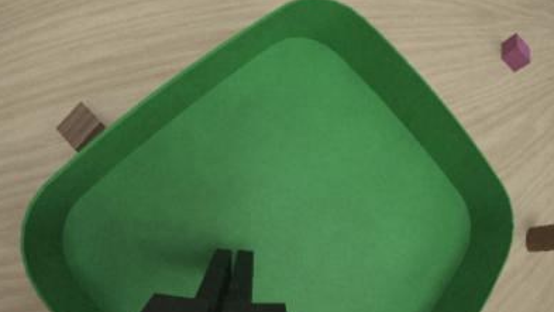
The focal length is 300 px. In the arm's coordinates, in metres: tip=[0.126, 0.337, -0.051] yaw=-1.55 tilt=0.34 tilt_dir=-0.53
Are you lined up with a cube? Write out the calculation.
Cube: pixel (515, 52)
Spot straight below the gripper: (232, 262)
Error right in the picture ≈ 0.304 m
Error up in the picture ≈ 0.193 m
Picture right, in the arm's axes = (cos(yaw), sin(yaw)) = (cos(-1.55), sin(-1.55)) = (0.021, -1.000)
Picture up, in the arm's axes = (-sin(yaw), cos(yaw)) = (1.000, 0.021)
Move = error right × picture right + error up × picture up = 0.304 × (0.021, -1.000) + 0.193 × (1.000, 0.021) = (0.199, -0.300) m
Target = tip + move = (0.126, 0.337) + (0.199, -0.300) = (0.325, 0.037) m
Distance to move = √(0.199² + (-0.300)²) = 0.360 m
Lined up (within 0.02 m)? 0.360 ≥ 0.02, so no
